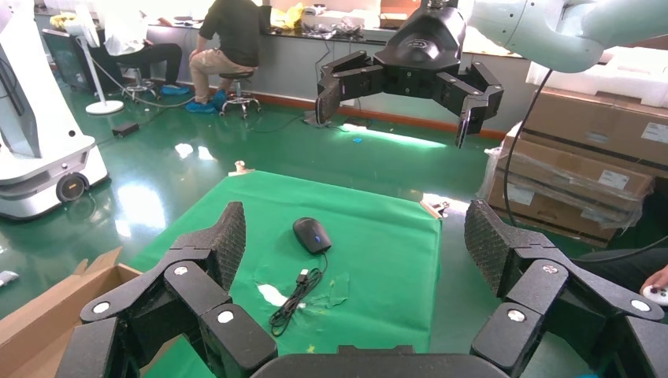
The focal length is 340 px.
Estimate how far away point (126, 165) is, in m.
2.21
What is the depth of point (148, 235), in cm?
166.2
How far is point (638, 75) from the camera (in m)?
1.44
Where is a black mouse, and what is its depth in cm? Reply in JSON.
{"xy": [312, 234], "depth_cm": 70.4}
